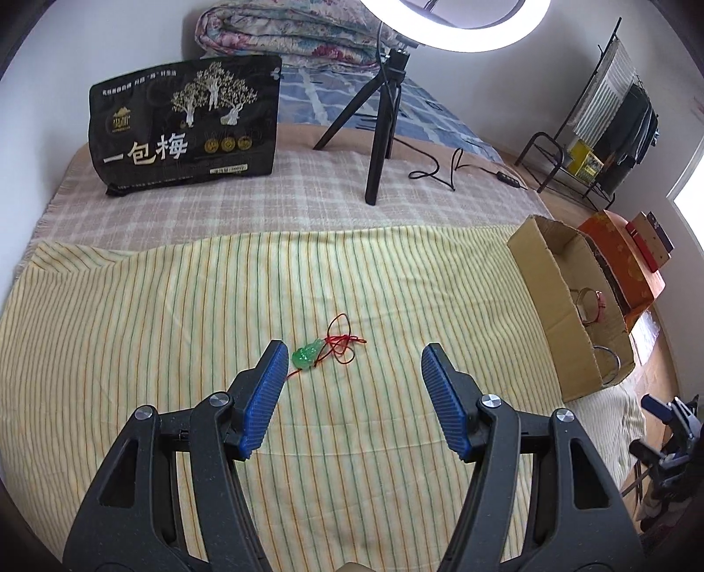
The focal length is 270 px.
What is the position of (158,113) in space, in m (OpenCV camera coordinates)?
(-0.211, -0.178, 0.195)

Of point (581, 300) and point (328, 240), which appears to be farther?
point (581, 300)

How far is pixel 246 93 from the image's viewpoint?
0.230 meters

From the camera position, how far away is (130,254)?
194 millimetres

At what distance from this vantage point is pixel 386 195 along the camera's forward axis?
35.0 cm

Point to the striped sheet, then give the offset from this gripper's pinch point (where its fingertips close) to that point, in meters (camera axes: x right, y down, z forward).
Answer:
[175, 317], offset (-0.141, -0.003, 0.051)

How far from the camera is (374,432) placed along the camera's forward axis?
0.580 ft

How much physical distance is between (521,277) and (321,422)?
12.51 inches

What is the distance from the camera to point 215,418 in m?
0.062

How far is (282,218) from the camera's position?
273 millimetres

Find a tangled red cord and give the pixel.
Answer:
(341, 341)

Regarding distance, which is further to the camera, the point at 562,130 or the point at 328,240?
the point at 562,130

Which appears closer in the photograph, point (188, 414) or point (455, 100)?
point (188, 414)

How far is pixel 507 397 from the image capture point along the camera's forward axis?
21.8cm

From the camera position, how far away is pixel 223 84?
8.27 inches

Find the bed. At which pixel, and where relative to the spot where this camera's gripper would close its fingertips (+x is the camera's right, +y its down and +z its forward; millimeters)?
(229, 206), offset (-133, -112, 135)

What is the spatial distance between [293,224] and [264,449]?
210mm

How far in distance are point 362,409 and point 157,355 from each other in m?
0.161

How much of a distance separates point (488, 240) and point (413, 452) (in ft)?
0.976

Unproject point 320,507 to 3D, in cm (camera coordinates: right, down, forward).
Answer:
(-2.2, 15.8, 13.5)
